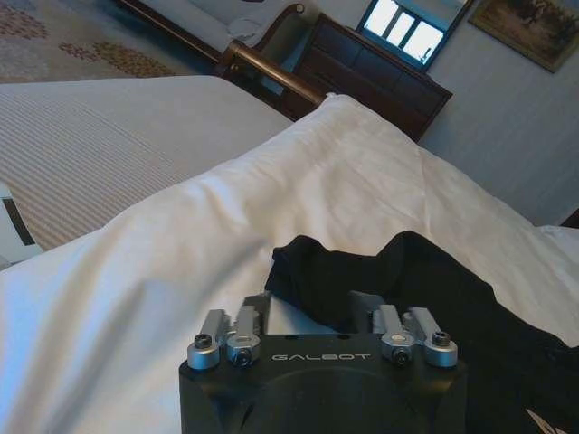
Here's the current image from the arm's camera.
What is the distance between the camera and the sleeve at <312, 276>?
~11.1 in
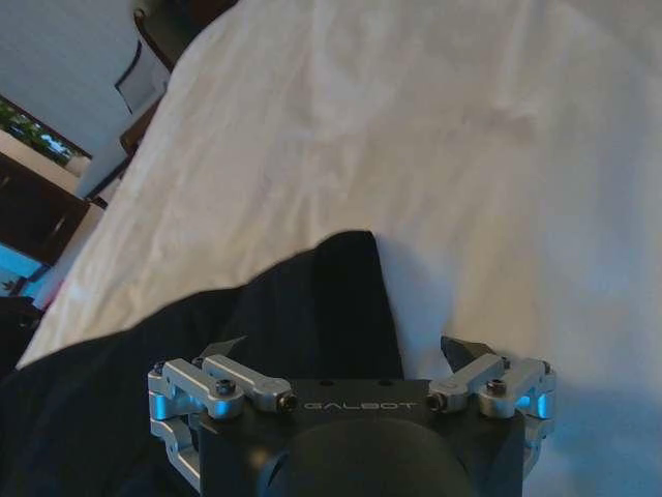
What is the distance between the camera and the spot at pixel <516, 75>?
~10.7 in
